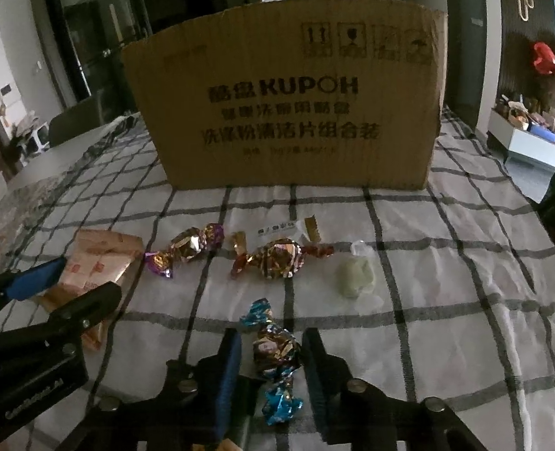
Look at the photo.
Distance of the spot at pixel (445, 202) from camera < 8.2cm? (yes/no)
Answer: no
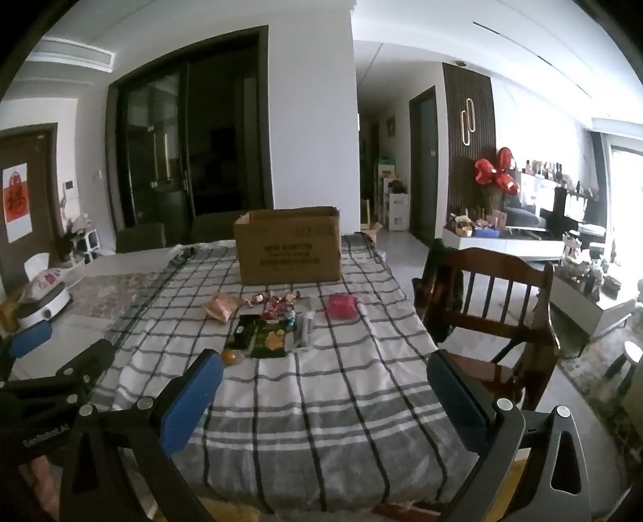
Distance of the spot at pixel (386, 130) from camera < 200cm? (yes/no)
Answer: no
